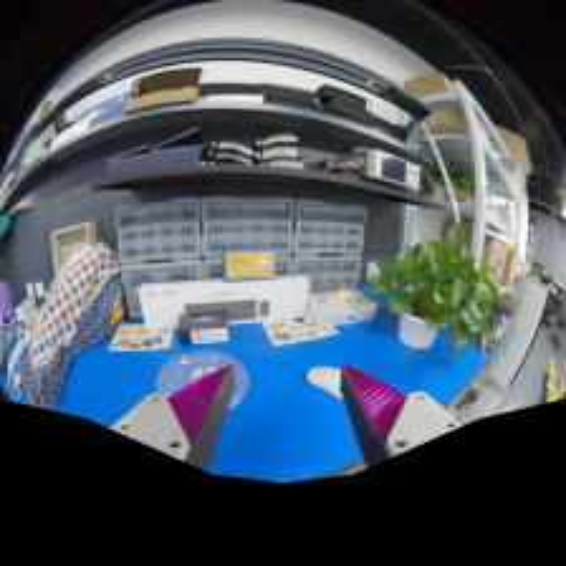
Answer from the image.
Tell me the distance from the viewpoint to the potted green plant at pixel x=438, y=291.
46.4 cm
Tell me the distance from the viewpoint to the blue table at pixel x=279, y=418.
35.7 cm
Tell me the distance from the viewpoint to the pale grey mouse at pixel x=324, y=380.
42.7 cm
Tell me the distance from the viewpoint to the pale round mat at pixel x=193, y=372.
44.9 cm
